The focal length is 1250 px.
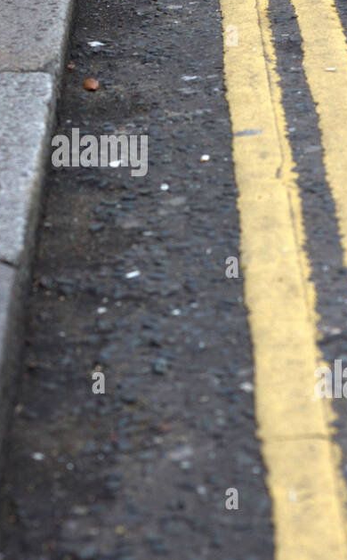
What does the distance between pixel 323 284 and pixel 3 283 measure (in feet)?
1.97

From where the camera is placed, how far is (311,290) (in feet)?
7.63

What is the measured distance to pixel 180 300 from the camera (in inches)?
91.8

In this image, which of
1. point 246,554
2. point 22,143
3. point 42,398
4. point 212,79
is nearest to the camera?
point 246,554

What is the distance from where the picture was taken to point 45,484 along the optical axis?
196 cm

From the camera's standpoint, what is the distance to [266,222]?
253 cm

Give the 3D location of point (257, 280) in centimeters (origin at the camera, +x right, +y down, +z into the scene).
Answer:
(16, 0, 236)

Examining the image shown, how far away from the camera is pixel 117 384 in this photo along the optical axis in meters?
2.15

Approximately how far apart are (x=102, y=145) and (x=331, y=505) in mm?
1266

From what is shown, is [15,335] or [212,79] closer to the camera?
[15,335]

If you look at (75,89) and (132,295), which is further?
(75,89)

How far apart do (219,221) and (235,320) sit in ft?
1.14

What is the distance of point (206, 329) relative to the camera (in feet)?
7.38

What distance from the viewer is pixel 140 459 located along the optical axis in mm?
1988

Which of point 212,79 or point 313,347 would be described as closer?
point 313,347

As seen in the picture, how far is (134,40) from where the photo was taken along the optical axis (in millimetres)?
3412

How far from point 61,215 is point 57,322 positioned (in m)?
0.39

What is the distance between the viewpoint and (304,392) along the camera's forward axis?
6.84ft

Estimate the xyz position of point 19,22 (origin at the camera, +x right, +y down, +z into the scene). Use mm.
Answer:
(-396, -661, 3161)

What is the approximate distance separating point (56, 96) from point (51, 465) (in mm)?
1152

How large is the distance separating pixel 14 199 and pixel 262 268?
49 centimetres

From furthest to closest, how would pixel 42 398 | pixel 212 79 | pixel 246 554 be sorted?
pixel 212 79 > pixel 42 398 > pixel 246 554

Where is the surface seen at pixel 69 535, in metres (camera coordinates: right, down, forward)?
(-0.15, 0.38, 1.87)
